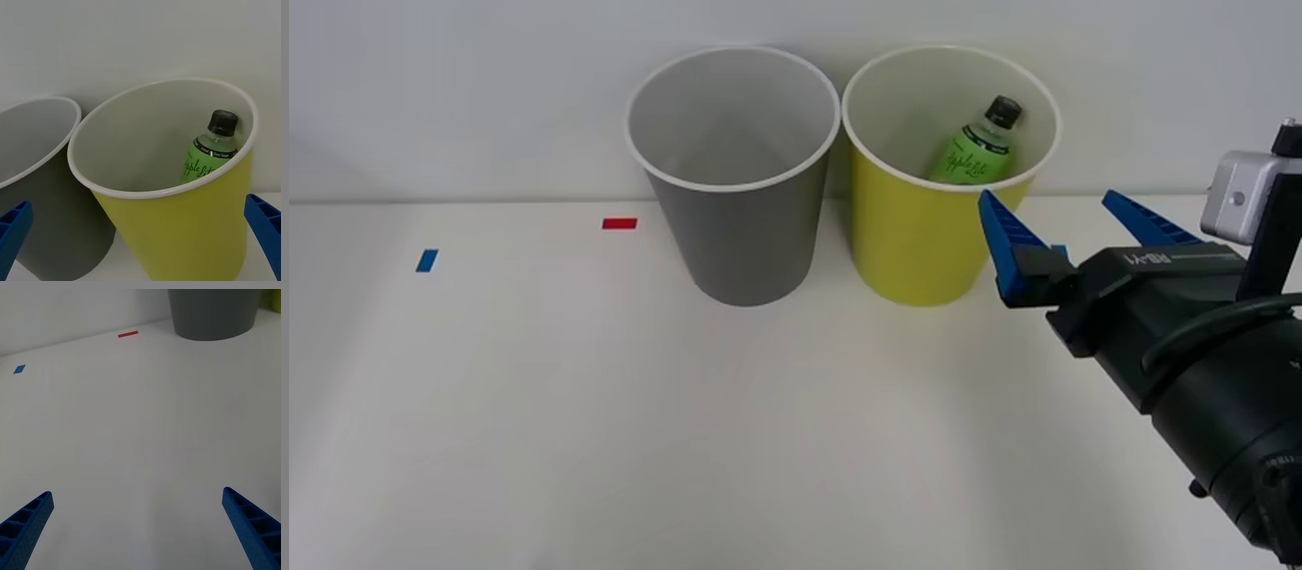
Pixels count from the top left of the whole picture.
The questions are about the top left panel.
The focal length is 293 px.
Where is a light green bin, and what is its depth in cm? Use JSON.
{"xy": [191, 239], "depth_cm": 28.8}
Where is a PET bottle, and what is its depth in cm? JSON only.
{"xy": [210, 150], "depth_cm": 33.5}
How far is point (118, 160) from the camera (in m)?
0.41
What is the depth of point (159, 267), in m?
0.34
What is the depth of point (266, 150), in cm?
43.6
